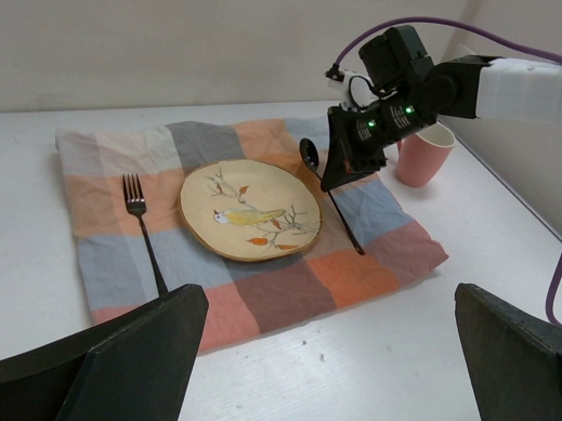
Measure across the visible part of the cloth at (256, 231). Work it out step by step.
Actual span: about 45.9 cm
Edges: (78, 243), (416, 222)
Span in pixels = sqrt((416 - 78)^2 + (243 - 222)^2) = 339 px
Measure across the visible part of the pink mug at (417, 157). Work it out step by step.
Actual span: about 12.1 cm
Edges: (397, 178), (446, 129)
Span in pixels = sqrt((446 - 397)^2 + (178 - 129)^2) = 69 px
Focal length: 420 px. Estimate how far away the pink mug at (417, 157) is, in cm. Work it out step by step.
Depth = focal length * actual span / span in pixels = 420 * 12.1 / 69 = 73.7 cm
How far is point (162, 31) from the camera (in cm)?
62.9
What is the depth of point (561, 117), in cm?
40.5
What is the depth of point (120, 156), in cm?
56.4
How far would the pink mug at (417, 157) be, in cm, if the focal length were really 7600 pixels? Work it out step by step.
Depth = focal length * actual span / span in pixels = 7600 * 12.1 / 69 = 1332.8 cm
